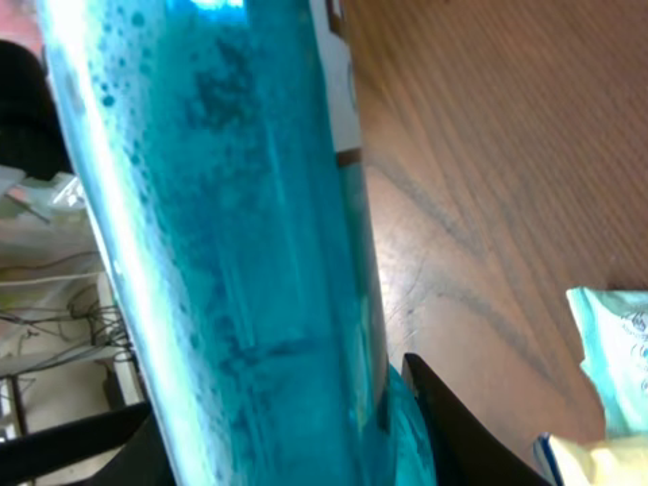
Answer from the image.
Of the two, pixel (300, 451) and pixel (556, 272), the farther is pixel (556, 272).
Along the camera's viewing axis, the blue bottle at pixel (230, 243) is 5.4 centimeters out.
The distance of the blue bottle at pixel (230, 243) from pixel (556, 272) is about 24.0 centimeters.
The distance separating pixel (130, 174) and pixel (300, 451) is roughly 4.3 centimeters.
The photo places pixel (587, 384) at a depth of 24.0 centimeters.
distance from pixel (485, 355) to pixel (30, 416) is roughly 246.5 centimeters
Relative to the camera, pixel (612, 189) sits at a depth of 23.9 centimeters.
